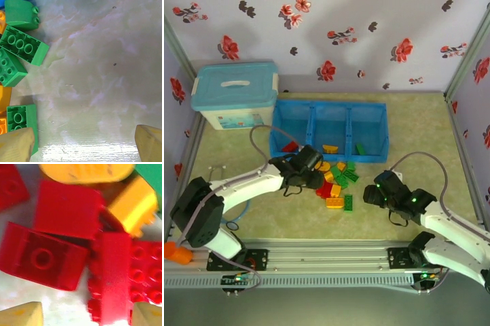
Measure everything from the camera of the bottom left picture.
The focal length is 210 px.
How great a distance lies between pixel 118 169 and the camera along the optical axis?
0.134 metres

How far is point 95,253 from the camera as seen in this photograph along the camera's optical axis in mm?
145

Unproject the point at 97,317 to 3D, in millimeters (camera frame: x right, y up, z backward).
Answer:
(11, -48, -144)

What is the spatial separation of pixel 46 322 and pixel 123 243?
8.6 cm

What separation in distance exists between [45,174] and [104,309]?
9.4 centimetres

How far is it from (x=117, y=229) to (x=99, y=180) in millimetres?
38

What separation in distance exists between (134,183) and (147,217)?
28 millimetres

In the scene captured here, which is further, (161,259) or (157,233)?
(157,233)

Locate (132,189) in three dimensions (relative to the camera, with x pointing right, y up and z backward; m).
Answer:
(0.034, 0.036, -0.137)

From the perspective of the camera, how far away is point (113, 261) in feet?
0.456

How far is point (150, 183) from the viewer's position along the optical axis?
5.45 inches

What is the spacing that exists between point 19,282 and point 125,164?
4.46 inches

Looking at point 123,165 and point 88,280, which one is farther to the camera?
point 88,280

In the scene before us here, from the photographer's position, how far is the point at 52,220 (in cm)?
13.1

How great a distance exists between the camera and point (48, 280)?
0.471 feet

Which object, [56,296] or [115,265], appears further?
[56,296]

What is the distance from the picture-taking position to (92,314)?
0.148 m

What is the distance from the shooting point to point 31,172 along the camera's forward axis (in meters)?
0.157

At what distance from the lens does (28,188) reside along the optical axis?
6.21 inches

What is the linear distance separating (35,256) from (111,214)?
0.057 meters

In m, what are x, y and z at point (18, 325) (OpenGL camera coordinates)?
(-0.020, -0.026, -0.071)
